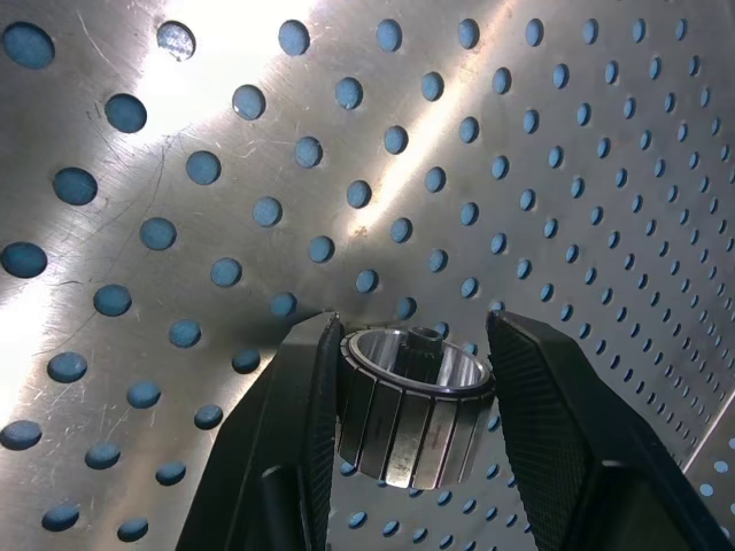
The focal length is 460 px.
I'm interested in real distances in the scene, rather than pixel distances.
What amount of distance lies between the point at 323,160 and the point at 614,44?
4.33 inches

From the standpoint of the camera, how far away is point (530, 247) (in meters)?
0.154

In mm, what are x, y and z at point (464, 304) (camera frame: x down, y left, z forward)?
(9, -33, 146)

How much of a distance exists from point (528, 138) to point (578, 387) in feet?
0.309

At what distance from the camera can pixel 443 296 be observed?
14.1 centimetres

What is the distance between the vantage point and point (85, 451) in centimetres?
10.2

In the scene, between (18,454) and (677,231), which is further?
(677,231)

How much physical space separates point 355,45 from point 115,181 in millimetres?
61

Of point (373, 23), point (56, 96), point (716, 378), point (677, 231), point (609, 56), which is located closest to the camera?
point (56, 96)

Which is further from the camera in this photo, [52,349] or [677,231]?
[677,231]

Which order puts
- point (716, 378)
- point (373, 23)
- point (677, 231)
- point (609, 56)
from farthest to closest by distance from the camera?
point (716, 378)
point (677, 231)
point (609, 56)
point (373, 23)

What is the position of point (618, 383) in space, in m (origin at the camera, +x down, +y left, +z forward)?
(0.051, -0.121, 0.211)

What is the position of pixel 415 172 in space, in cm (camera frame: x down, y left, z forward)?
(-2.8, -1.5, 12.3)

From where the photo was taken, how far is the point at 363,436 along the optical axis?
0.090 m

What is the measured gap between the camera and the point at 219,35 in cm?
9.2

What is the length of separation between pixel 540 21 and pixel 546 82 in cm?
1.7

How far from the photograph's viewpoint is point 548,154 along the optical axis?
0.478 feet

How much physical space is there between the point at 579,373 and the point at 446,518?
12.5 centimetres

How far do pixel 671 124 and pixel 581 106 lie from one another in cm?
5.3

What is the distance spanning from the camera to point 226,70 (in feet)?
0.310

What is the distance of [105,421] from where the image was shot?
0.335ft

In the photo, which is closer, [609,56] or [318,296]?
[318,296]

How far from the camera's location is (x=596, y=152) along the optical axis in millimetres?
157
